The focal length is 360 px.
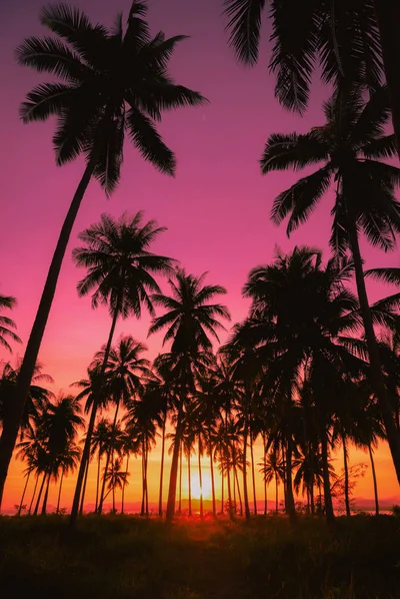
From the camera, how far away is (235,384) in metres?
30.0

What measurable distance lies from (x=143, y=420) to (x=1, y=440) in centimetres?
2090

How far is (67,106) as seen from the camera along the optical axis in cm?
1150

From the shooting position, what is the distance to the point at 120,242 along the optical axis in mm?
21609

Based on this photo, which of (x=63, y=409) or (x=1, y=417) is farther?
(x=63, y=409)

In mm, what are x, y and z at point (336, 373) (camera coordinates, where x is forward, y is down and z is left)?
(16312, 3332, -6106)

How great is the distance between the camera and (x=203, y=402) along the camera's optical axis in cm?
3416

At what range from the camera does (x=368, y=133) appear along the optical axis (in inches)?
513

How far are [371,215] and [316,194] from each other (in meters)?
2.24

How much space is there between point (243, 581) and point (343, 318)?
444 inches

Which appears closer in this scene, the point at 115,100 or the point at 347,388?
the point at 115,100

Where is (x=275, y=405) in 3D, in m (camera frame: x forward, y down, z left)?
(18.39, 5.37, -3.81)

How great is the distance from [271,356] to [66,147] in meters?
12.3

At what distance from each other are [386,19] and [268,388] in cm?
1537

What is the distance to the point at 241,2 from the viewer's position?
22.0 feet

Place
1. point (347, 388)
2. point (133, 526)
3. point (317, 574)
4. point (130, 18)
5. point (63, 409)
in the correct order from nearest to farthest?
point (317, 574) < point (130, 18) < point (347, 388) < point (133, 526) < point (63, 409)

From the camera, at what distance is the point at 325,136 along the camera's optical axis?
14.2 meters

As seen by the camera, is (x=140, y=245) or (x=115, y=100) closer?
(x=115, y=100)

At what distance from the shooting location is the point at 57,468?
4584 cm

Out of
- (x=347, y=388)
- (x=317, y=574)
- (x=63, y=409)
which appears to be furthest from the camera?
(x=63, y=409)

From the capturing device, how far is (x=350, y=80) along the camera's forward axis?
6.71m

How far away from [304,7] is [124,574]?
42.7 ft

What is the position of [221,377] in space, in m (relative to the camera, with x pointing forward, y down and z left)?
(32.31, 6.96, -1.90)
